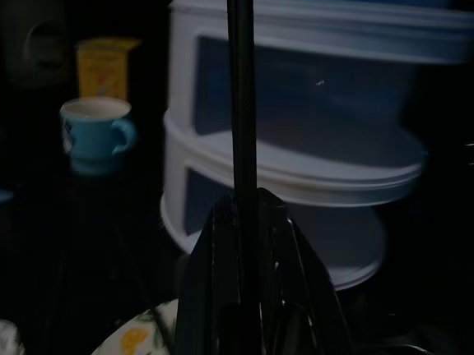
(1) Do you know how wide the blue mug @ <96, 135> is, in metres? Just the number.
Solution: 0.089
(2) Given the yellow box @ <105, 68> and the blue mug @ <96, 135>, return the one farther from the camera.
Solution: yellow box
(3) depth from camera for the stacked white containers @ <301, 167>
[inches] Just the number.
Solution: 10.1
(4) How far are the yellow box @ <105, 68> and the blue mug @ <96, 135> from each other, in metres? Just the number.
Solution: 0.120
